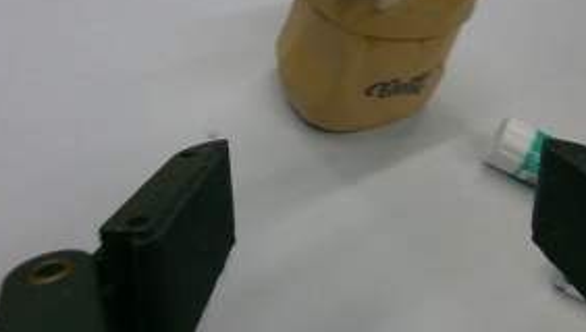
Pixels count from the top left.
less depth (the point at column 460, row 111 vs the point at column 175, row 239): the point at column 175, row 239
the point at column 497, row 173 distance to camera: 0.215 m
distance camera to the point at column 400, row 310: 0.170 m
